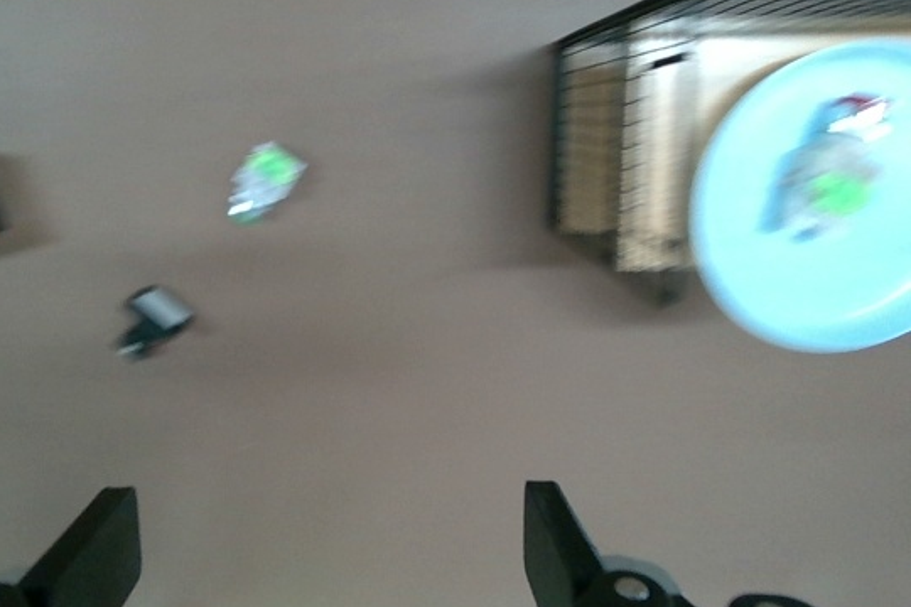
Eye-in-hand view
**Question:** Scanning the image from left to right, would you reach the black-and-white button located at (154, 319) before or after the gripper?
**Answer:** Before

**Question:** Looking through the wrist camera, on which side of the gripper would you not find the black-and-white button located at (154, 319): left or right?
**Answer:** Right

